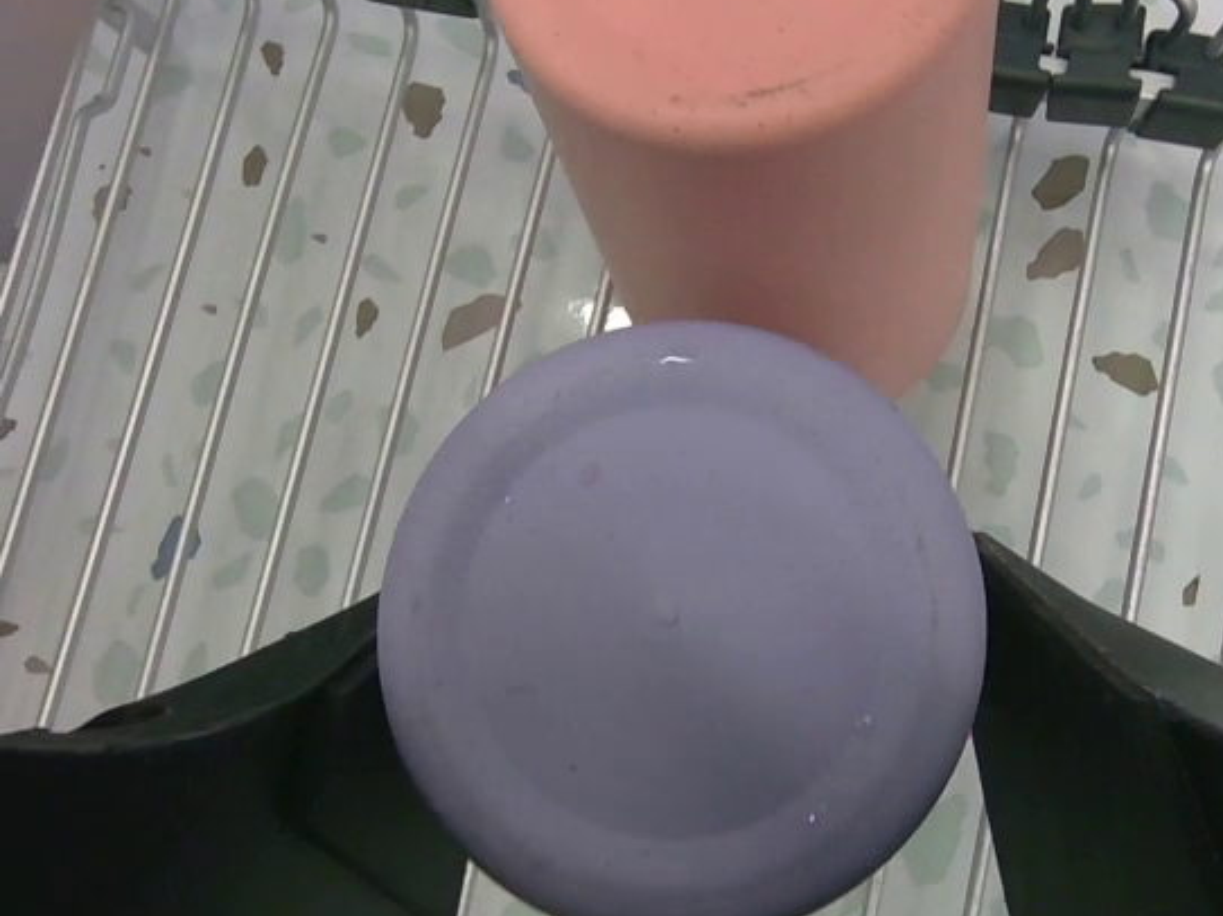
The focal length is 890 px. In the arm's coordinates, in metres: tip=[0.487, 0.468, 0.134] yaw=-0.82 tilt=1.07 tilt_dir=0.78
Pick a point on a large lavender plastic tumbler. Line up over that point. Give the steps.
Large lavender plastic tumbler: at (684, 589)
Spot straight below the gripper: (731, 553)
Offset right in the image ≈ 0.000 m
Offset up in the image ≈ -0.008 m
Image right, in the arm's axes = (cos(yaw), sin(yaw)) = (cos(-0.82), sin(-0.82)) = (0.682, -0.731)
Image up, in the arm's axes = (-sin(yaw), cos(yaw)) = (0.731, 0.682)
Move = offset right × image right + offset up × image up = 0.000 × (0.682, -0.731) + (-0.008) × (0.731, 0.682) = (-0.006, -0.005) m
Goal = tip + move = (0.487, 0.468) + (-0.006, -0.005) = (0.481, 0.463) m
Length of the move = √((-0.006)² + (-0.005)²) = 0.008 m
Already lined up (within 0.02 m)? 0.008 < 0.02, so yes
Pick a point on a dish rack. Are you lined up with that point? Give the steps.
Dish rack: at (303, 231)
Spot straight below the gripper: (731, 553)
Offset right in the image ≈ -0.145 m
Offset up in the image ≈ 0.110 m
Image right, in the arm's axes = (cos(yaw), sin(yaw)) = (cos(-0.82), sin(-0.82)) = (0.682, -0.731)
Image up, in the arm's axes = (-sin(yaw), cos(yaw)) = (0.731, 0.682)
Move = offset right × image right + offset up × image up = -0.145 × (0.682, -0.731) + 0.110 × (0.731, 0.682) = (-0.018, 0.181) m
Goal = tip + move = (0.487, 0.468) + (-0.018, 0.181) = (0.469, 0.649) m
Length of the move = √((-0.018)² + 0.181²) = 0.182 m
Lined up (within 0.02 m)? 0.182 ≥ 0.02, so no
